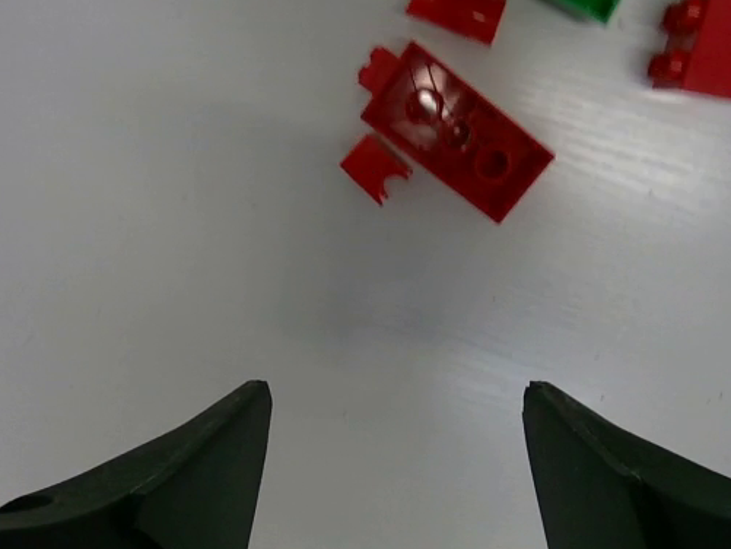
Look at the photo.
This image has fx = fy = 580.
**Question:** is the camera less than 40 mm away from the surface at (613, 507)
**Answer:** No

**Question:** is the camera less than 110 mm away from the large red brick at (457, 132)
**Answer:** No

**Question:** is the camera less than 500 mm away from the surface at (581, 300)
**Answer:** Yes

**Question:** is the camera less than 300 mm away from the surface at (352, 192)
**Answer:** Yes

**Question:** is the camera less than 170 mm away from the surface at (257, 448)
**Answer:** Yes

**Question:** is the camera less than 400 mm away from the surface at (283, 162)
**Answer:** Yes

